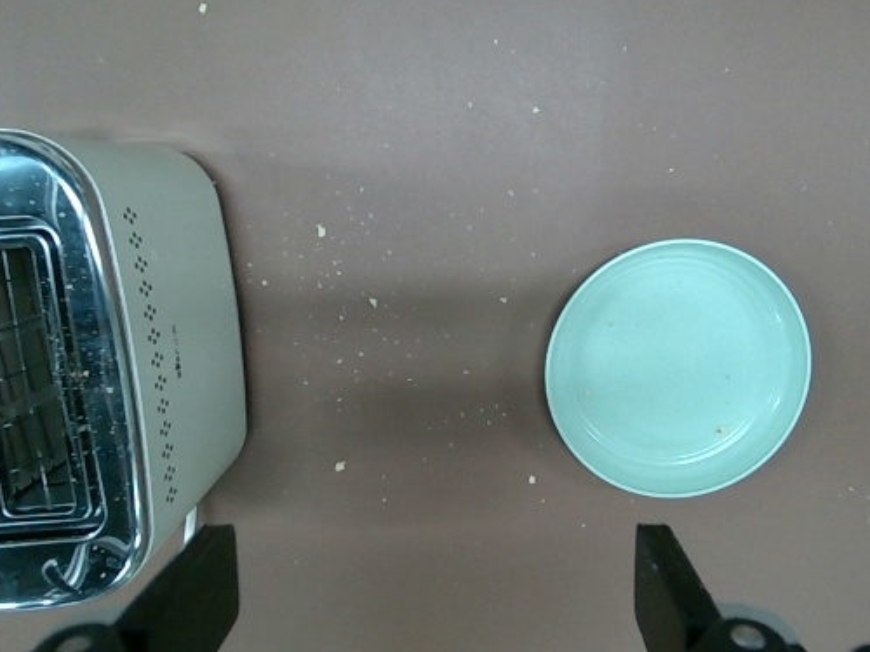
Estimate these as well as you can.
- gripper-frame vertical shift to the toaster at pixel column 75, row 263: up: 5.8 cm
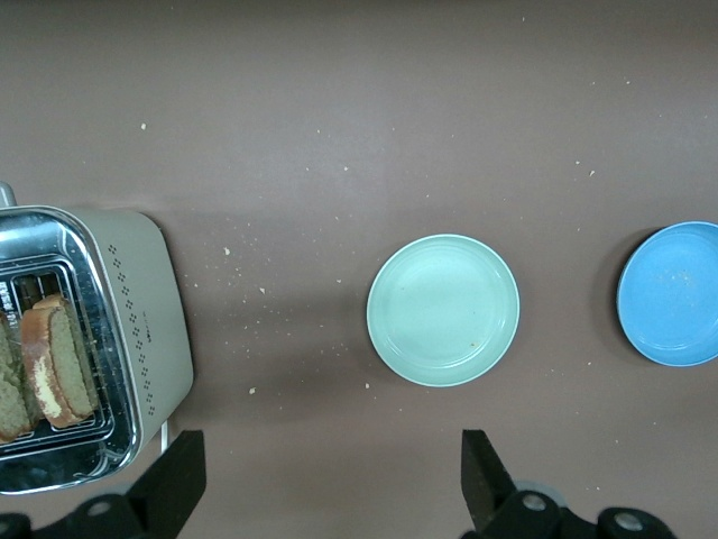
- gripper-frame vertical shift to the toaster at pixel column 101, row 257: up: 5.8 cm
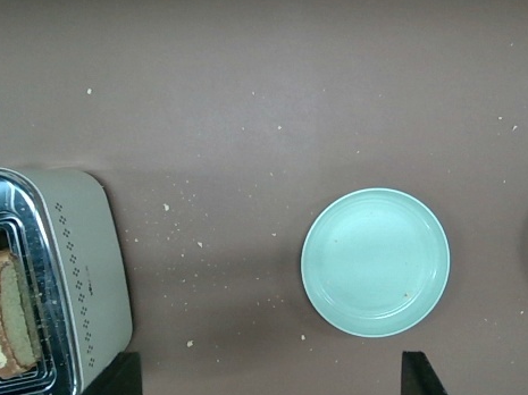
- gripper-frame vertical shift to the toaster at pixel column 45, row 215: up: 2.2 cm
